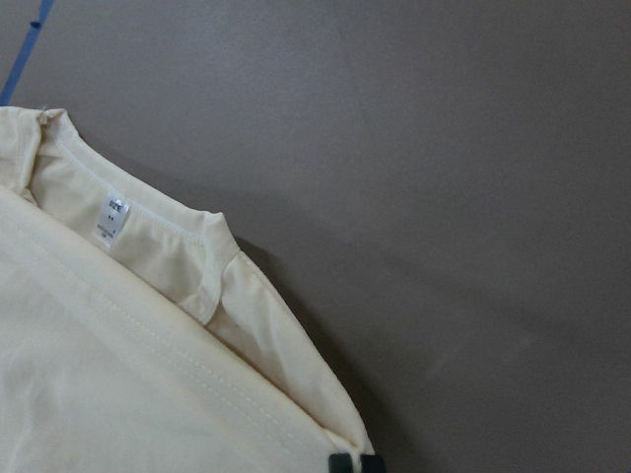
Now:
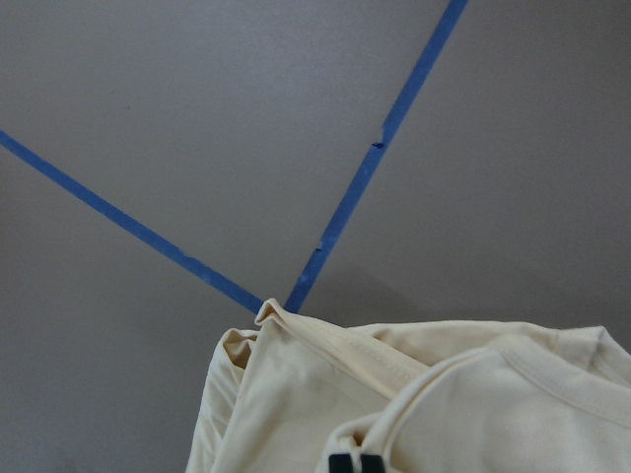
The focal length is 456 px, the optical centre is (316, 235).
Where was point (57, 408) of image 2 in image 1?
out of view
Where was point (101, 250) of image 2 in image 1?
out of view
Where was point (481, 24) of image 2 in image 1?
out of view
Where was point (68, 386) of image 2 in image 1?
out of view
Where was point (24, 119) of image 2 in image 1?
out of view
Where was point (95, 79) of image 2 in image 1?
out of view
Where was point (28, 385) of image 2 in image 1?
out of view
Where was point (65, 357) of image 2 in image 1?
out of view
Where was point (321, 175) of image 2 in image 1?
out of view
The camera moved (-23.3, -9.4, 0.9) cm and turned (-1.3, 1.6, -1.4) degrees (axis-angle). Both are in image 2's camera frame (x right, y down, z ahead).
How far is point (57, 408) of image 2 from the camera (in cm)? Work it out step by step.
In image 1: out of view, so can't triangulate
Depth by eye ≈ 33.9 cm
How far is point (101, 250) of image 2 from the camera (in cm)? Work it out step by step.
In image 1: out of view, so can't triangulate
Depth by eye ≈ 34.1 cm
